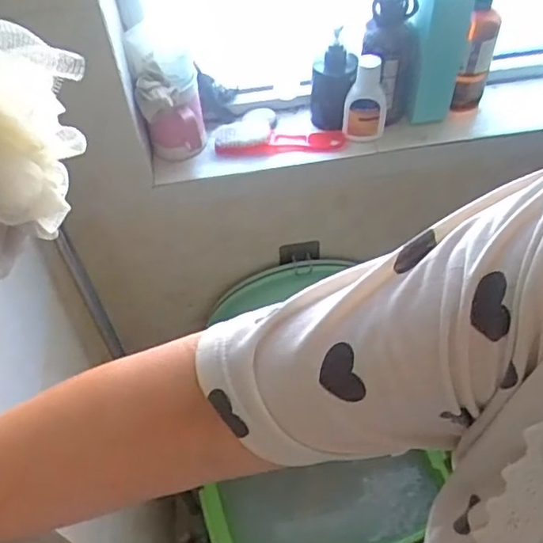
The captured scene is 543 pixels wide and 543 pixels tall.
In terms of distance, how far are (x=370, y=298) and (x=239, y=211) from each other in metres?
0.652

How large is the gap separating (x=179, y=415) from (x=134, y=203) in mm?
607

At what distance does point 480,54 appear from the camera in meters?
0.810

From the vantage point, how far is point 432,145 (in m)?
0.847

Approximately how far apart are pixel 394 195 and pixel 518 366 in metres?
0.703

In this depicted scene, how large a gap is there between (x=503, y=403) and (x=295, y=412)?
9.6 cm

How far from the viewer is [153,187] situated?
2.793 ft

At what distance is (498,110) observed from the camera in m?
0.909

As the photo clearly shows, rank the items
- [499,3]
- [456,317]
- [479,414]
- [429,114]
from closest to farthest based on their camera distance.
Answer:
[456,317], [479,414], [499,3], [429,114]

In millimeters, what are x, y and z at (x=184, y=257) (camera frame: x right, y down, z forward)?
(-148, -24, 962)

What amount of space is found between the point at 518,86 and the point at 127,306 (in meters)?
0.743

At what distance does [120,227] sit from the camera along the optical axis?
892mm

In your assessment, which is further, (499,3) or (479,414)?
(499,3)

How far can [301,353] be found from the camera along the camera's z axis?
275mm

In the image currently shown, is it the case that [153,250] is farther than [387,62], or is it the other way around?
[153,250]

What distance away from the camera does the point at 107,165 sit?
0.812m

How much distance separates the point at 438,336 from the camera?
0.249 meters

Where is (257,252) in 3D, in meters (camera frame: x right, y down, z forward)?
(-0.024, -0.033, 0.978)

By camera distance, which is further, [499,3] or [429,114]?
[429,114]

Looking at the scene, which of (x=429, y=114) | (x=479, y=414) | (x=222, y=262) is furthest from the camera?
(x=222, y=262)

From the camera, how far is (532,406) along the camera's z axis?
0.759 ft

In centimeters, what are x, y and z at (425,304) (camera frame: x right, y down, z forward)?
(6.8, 1.5, 25.2)

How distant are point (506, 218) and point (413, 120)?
0.675 metres
